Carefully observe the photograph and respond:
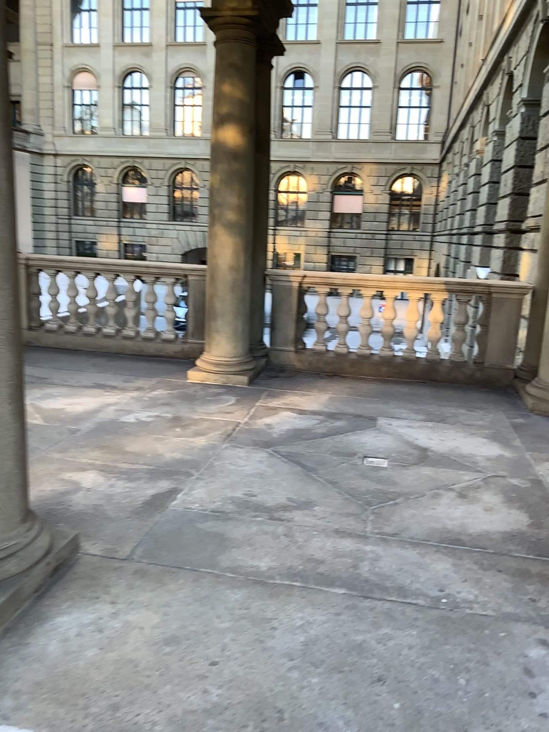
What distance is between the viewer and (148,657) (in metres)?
1.98

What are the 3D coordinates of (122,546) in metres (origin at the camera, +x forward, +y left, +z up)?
(2.64, 0.66, -0.82)

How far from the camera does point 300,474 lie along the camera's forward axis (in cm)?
354

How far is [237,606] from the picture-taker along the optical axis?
89.2 inches

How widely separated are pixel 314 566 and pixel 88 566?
932mm

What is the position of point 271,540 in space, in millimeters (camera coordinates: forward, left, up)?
(2756, 8, -828)

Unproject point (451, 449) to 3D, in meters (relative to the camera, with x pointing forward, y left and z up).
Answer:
(4.05, -1.19, -0.61)

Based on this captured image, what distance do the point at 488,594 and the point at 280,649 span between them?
0.90m

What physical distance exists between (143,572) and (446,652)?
119 cm

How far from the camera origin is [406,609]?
228 centimetres

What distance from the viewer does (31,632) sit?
2.08m

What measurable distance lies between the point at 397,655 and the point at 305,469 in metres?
1.65

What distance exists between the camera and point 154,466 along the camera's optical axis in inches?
140

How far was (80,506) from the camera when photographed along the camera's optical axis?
9.86 ft

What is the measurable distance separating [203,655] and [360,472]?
5.92 ft

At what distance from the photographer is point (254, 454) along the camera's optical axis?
382 cm

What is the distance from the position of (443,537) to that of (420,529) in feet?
0.39

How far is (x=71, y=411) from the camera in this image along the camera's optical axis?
14.6 ft
